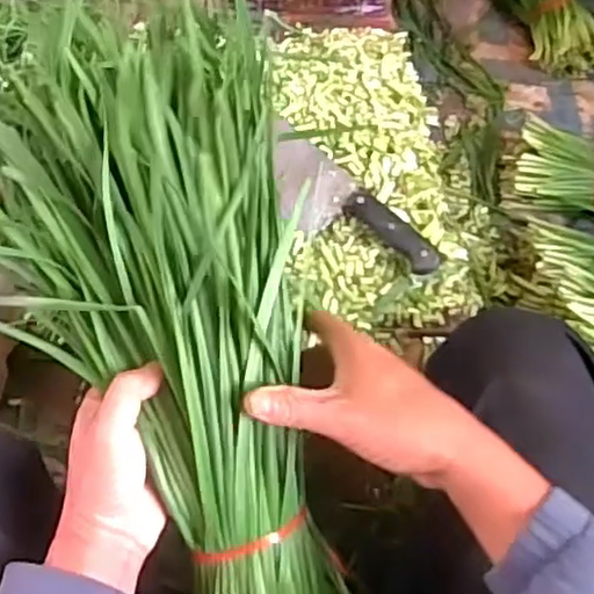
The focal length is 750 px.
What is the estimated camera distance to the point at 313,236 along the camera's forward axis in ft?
2.56

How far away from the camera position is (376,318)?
0.76 meters

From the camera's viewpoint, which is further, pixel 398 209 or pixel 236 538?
pixel 398 209

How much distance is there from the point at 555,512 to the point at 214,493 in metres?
0.20

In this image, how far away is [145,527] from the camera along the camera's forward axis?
0.52 metres

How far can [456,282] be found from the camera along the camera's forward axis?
787 millimetres

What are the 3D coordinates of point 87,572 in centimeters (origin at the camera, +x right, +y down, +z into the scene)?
(-13.1, 16.5, 49.2)

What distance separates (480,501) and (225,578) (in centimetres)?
17.4

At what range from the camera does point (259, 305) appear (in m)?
0.52

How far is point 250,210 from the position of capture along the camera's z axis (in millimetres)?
507

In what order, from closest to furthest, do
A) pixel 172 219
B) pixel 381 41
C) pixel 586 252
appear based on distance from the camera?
pixel 172 219, pixel 381 41, pixel 586 252

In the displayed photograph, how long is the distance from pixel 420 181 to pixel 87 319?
1.393 ft

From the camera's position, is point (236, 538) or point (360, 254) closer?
point (236, 538)

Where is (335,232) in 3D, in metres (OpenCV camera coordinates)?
(0.038, -0.069, 0.780)

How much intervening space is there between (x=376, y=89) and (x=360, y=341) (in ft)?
1.41

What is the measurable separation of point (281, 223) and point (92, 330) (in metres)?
0.15

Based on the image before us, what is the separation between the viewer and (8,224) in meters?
0.52

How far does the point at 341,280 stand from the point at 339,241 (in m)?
0.04

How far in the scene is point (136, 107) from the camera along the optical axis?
1.607 feet

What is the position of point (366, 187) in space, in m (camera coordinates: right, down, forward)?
(0.070, -0.116, 0.789)

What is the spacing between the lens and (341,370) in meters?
0.52

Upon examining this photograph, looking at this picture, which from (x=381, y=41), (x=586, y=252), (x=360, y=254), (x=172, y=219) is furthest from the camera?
(x=586, y=252)
